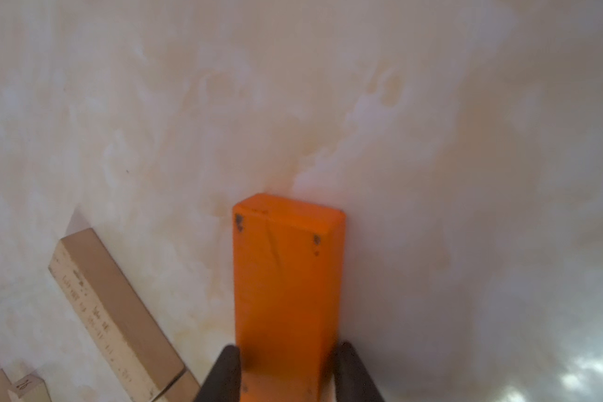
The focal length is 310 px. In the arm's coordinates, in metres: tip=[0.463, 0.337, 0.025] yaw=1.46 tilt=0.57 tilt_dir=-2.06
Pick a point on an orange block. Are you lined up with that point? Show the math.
Orange block: at (288, 287)
Where the gripper would land: (284, 363)
Gap right in the image: about 0.004 m
Gap up in the image: about 0.029 m
Image right, in the arm's axes = (cos(yaw), sin(yaw)) = (cos(1.46), sin(1.46)) = (0.111, 0.994)
Image up, in the arm's axes = (-sin(yaw), cos(yaw)) = (-0.994, 0.111)
Move = gap right * image right + gap up * image up = 0.004 * (0.111, 0.994) + 0.029 * (-0.994, 0.111) = (-0.028, 0.007) m
New position = tip + move = (0.463, 0.337) + (-0.028, 0.007) = (0.435, 0.344) m
Length of the move = sqrt((-0.028)^2 + 0.007^2) = 0.029 m
Lined up (within 0.02 m)? 0.029 >= 0.02, so no
